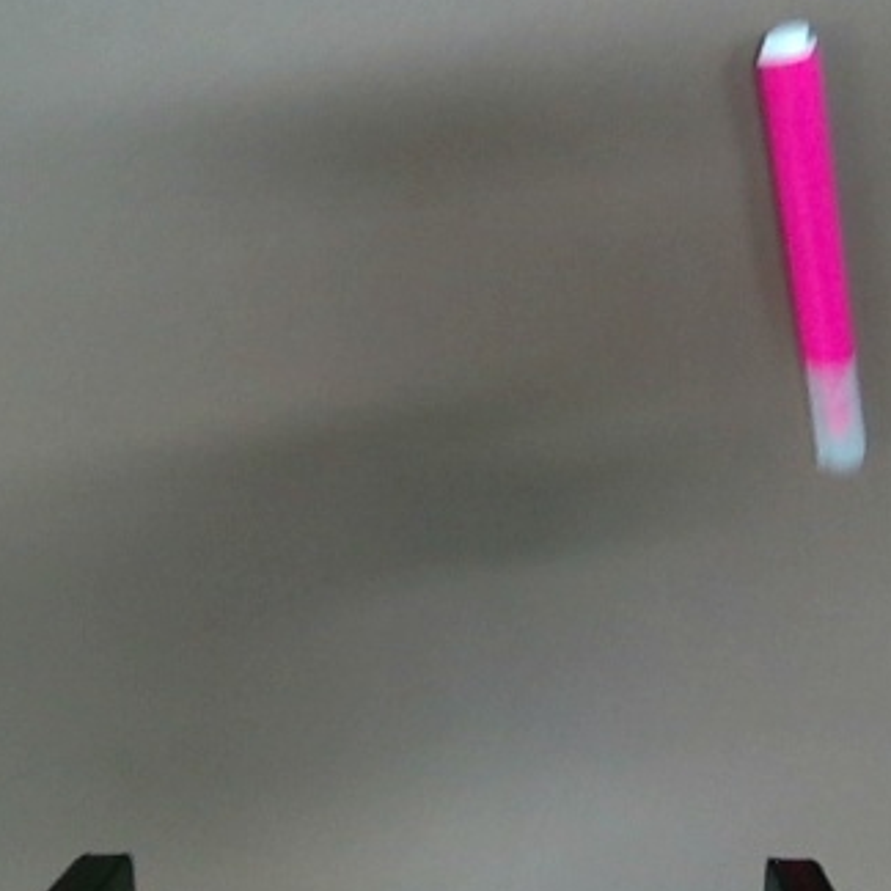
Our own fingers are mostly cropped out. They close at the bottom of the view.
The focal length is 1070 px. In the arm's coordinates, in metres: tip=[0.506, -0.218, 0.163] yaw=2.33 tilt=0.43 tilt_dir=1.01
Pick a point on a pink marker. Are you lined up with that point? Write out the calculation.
Pink marker: pixel (790, 70)
Going straight down, the gripper lands at: (414, 410)
Error right in the picture ≈ 0.104 m
Error up in the picture ≈ 0.093 m
Picture right, in the arm's axes = (cos(yaw), sin(yaw)) = (cos(2.33), sin(2.33)) = (-0.688, 0.725)
Picture up, in the arm's axes = (-sin(yaw), cos(yaw)) = (-0.725, -0.688)
Move = error right × picture right + error up × picture up = 0.104 × (-0.688, 0.725) + 0.093 × (-0.725, -0.688) = (-0.139, 0.011) m
New position = tip + move = (0.506, -0.218) + (-0.139, 0.011) = (0.367, -0.207) m
Length of the move = √((-0.139)² + 0.011²) = 0.139 m
Lined up (within 0.02 m)? 0.139 ≥ 0.02, so no
